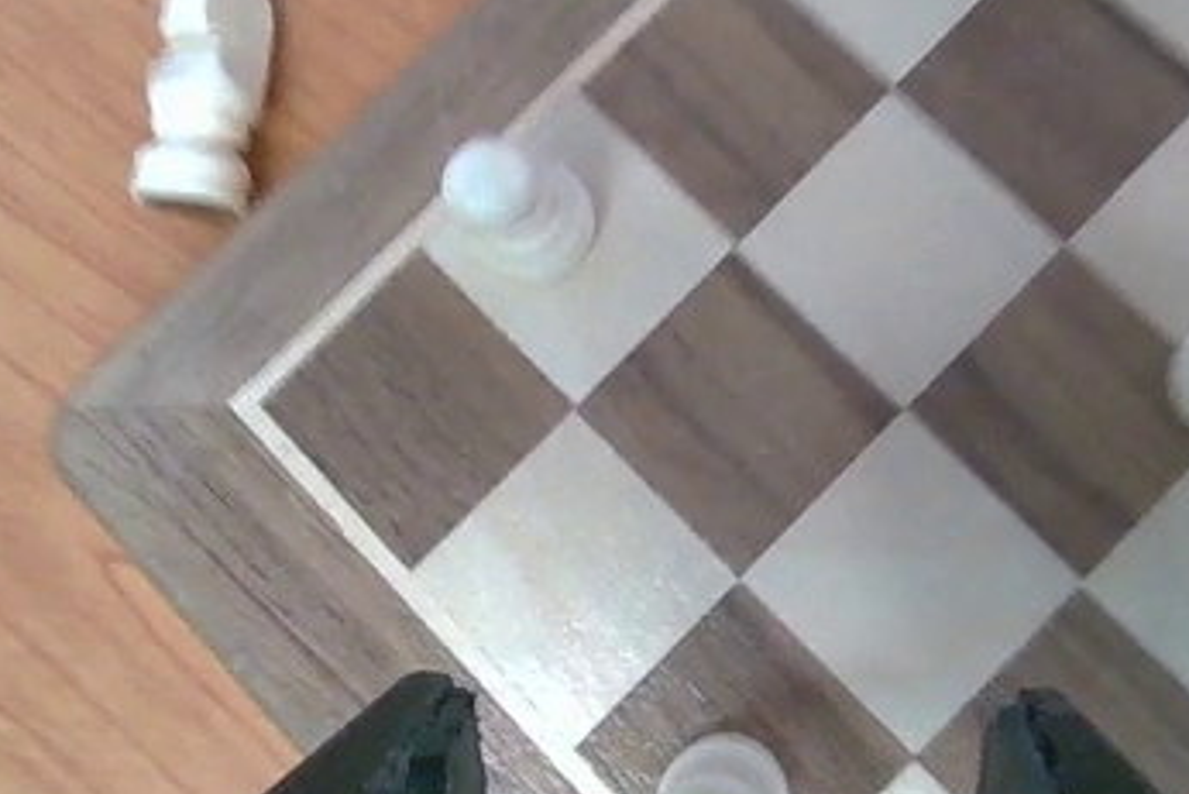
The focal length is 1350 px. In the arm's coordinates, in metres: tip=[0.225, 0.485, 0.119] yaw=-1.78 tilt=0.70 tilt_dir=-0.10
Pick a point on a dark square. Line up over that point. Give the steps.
Dark square: pixel (420, 407)
Where the gripper would land: (808, 666)
Gap right in the image: about -0.051 m
Gap up in the image: about 0.033 m
Image right, in the arm's axes = (cos(yaw), sin(yaw)) = (cos(-1.78), sin(-1.78)) = (-0.208, -0.978)
Image up, in the arm's axes = (-sin(yaw), cos(yaw)) = (0.978, -0.208)
Move = gap right * image right + gap up * image up = -0.051 * (-0.208, -0.978) + 0.033 * (0.978, -0.208) = (0.043, 0.043) m
New position = tip + move = (0.225, 0.485) + (0.043, 0.043) = (0.268, 0.528) m
Length of the move = sqrt(0.043^2 + 0.043^2) = 0.061 m
Lined up before the move (within 0.02 m)? 0.061 >= 0.02, so no
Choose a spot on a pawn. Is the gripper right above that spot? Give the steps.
Pawn: pixel (527, 218)
Where the gripper would land: (808, 666)
Gap right in the image: about -0.030 m
Gap up in the image: about 0.052 m
Image right, in the arm's axes = (cos(yaw), sin(yaw)) = (cos(-1.78), sin(-1.78)) = (-0.208, -0.978)
Image up, in the arm's axes = (-sin(yaw), cos(yaw)) = (0.978, -0.208)
Move = gap right * image right + gap up * image up = -0.030 * (-0.208, -0.978) + 0.052 * (0.978, -0.208) = (0.057, 0.019) m
New position = tip + move = (0.225, 0.485) + (0.057, 0.019) = (0.282, 0.504) m
Length of the move = sqrt(0.057^2 + 0.019^2) = 0.060 m
Lined up (within 0.02 m)? 0.060 >= 0.02, so no
